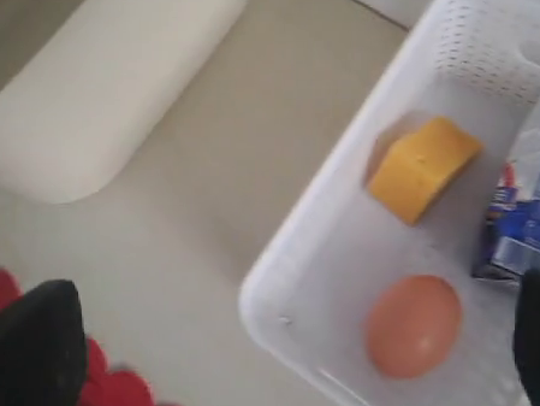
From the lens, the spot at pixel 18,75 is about 240 millimetres away.
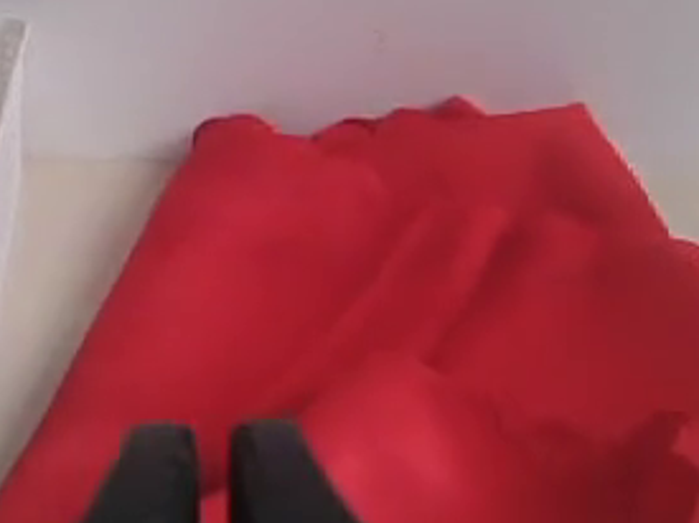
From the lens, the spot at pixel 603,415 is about 531 millimetres away.
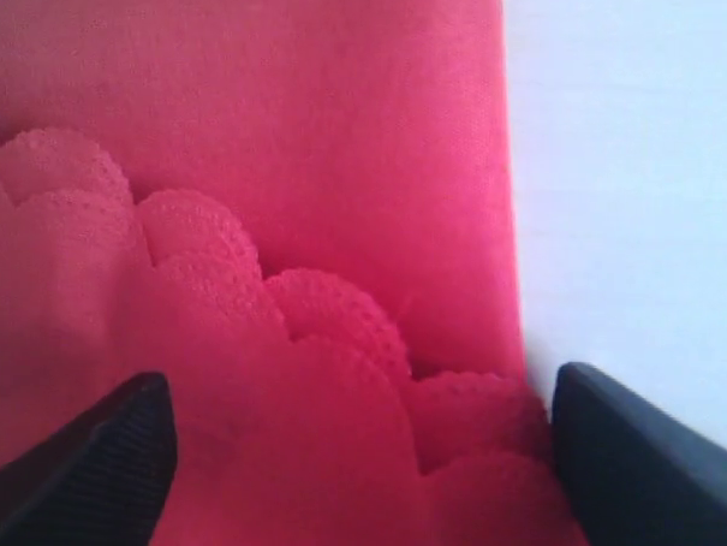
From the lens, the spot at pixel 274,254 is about 123 millimetres away.
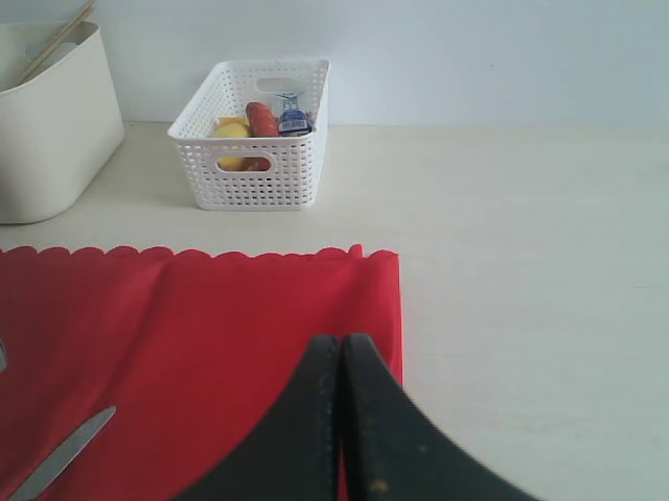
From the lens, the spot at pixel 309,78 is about 655 millimetres away.
